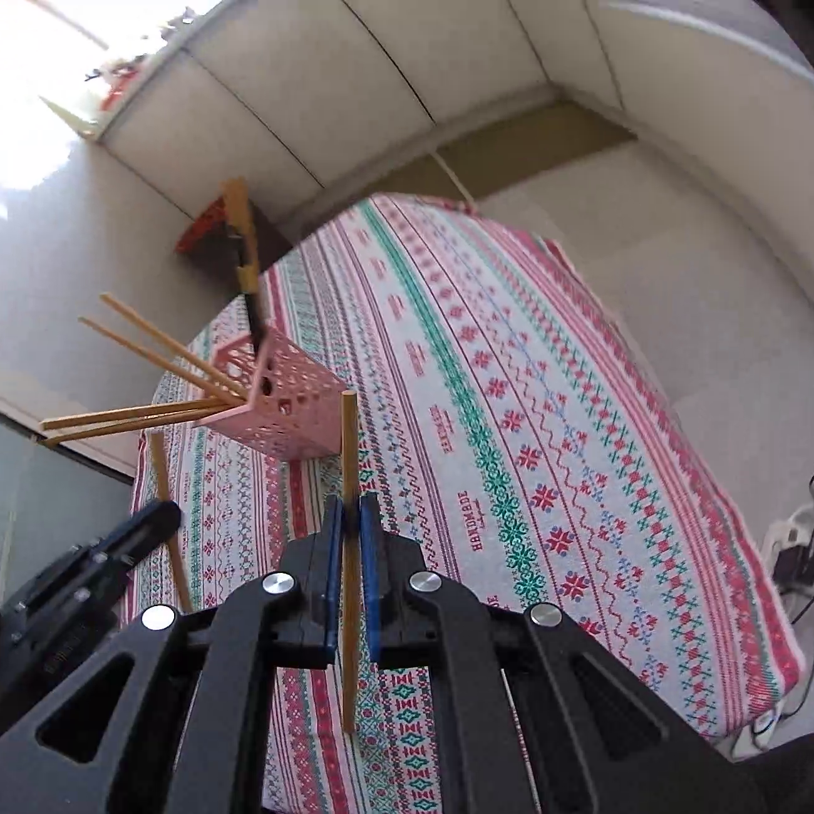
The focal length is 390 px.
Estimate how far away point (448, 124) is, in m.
0.880
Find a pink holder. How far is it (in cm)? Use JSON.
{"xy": [290, 416], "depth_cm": 27.7}
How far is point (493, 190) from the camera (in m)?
0.748
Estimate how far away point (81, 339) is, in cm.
64.3
